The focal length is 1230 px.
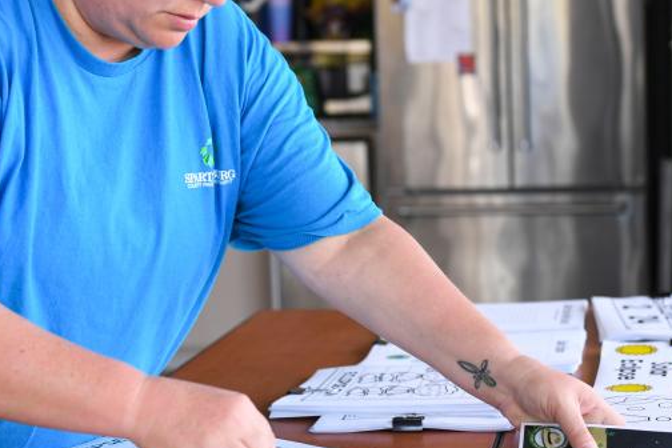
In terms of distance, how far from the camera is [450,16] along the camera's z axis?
4204 mm

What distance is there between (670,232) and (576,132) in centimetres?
47

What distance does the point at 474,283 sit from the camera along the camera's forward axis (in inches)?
171

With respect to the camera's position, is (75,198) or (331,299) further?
(331,299)

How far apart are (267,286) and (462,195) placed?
84 cm

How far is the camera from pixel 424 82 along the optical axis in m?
4.28

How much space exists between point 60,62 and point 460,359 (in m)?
0.53

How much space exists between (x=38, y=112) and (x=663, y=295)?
3.98 feet

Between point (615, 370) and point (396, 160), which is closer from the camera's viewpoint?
point (615, 370)

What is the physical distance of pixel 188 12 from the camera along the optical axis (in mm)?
1261

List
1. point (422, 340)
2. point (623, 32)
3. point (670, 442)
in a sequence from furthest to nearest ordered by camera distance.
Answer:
point (623, 32) → point (422, 340) → point (670, 442)

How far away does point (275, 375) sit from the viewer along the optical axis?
5.63 feet

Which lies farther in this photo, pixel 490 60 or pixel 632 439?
pixel 490 60

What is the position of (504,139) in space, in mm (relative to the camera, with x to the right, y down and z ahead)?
(586, -294, 4235)

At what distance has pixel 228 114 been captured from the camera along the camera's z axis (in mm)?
1422

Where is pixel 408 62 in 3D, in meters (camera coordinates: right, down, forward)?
(0.25, -0.57, 4.29)

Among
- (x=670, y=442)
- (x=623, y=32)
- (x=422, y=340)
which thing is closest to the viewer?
(x=670, y=442)

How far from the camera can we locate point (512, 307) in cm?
198

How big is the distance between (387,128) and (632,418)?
10.1 feet

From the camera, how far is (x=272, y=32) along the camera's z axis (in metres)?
4.75

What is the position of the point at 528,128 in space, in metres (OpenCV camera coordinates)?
(0.67, -0.33, 4.21)

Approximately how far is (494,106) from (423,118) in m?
0.25

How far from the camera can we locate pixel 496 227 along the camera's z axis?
430cm
